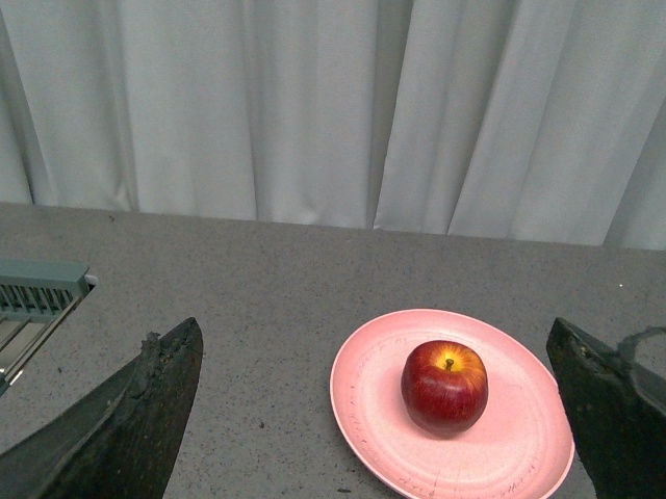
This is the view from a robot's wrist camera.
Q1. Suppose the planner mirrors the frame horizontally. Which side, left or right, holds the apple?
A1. left

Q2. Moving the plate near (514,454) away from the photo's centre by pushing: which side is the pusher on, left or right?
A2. left

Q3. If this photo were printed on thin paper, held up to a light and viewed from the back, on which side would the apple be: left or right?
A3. left

